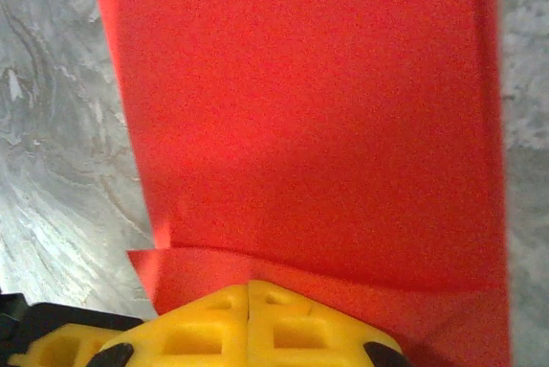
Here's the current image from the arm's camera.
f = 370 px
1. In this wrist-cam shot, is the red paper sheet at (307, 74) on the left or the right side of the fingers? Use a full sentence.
Relative to the end effector, the red paper sheet at (307, 74) falls on the right.
